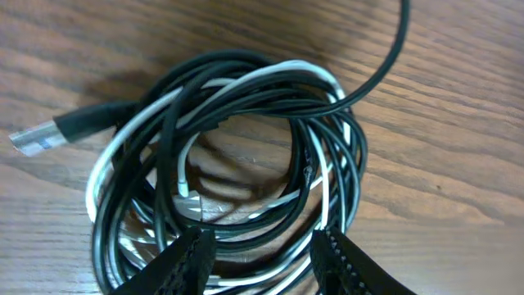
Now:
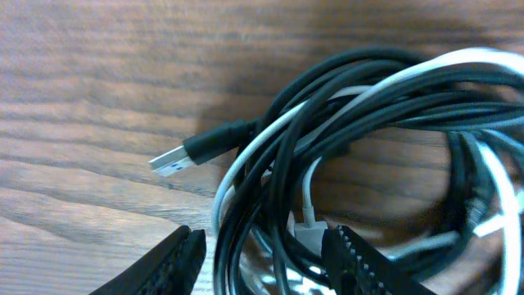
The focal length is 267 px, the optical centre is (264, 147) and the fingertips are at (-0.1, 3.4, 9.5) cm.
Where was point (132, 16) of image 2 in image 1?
out of view
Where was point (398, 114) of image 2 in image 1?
[253, 102]
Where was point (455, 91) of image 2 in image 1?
[291, 88]
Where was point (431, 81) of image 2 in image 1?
[274, 80]
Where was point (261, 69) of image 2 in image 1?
[144, 32]
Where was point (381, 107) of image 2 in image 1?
[241, 96]
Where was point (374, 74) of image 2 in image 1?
[237, 69]
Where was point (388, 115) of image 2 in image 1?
[246, 103]
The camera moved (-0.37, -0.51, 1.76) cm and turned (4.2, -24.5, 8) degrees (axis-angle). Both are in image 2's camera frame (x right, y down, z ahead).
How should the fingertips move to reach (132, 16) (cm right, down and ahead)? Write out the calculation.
In image 1: out of view, so can't triangulate
Depth: about 12.0 cm
Right of the camera = (x - centre x) * depth / focal length = (132 - 264) * 12.0 / 267 = -5.9 cm
Down from the camera = (y - centre y) * depth / focal length = (16 - 147) * 12.0 / 267 = -5.9 cm
From the fingertips = (right, down, depth) - fingertips = (-5.9, -5.9, 12.0) - (-0.1, 3.4, 9.5) = (-5.8, -9.3, 2.5) cm
Between the fingers? no
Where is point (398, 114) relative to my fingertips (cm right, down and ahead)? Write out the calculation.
In image 1: (253, 102)
Lens distortion: small
Corrected for the turn = (253, 102) rotated by (-4.2, 24.5, -8) degrees = (366, 113)
Shift in x = 366 - 398 = -32 px
Pixels from centre = 366 - 264 = 102 px
Depth = (focal length * move right - pixels from centre * move ahead) / shift = (267 * (-0.37) - 102 * 1.76) / (-32) = (-98.79 - 179.52) / (-32) = -278.31 / (-32) = 8.7 cm
Right of the camera = (x - centre x) * depth / focal length = (398 - 264) * 8.7 / 267 = 4.4 cm
Down from the camera = (y - centre y) * depth / focal length = (114 - 147) * 8.7 / 267 = -1.1 cm
From the fingertips = (right, down, depth) - fingertips = (4.4, -1.1, 8.7) - (-0.1, 3.4, 9.5) = (4.5, -4.5, -0.8) cm
Between the fingers? no
